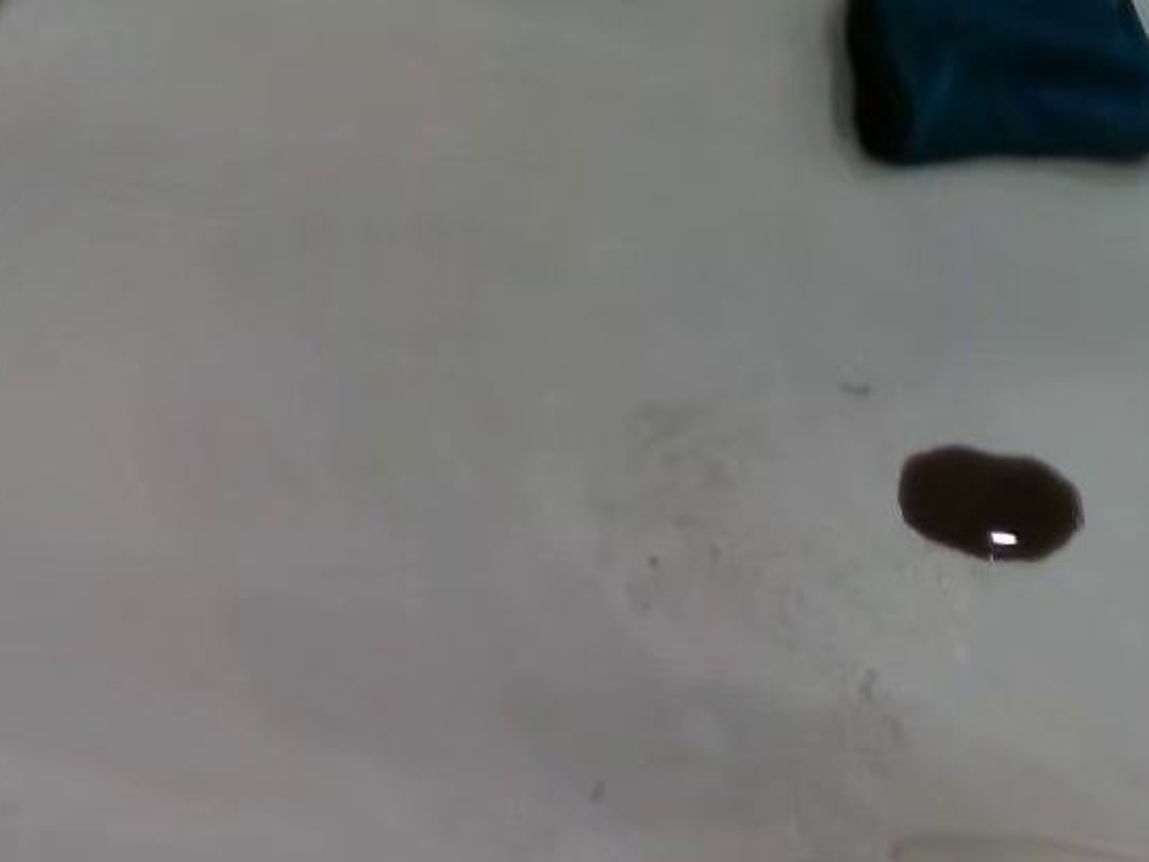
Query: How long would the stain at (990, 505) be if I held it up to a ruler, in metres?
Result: around 0.054 metres
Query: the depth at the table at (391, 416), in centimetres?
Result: around 37.1 centimetres
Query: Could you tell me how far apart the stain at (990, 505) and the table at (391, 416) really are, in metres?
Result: around 0.176 metres
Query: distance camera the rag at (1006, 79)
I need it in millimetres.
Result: around 436 millimetres
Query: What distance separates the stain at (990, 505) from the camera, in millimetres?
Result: around 368 millimetres
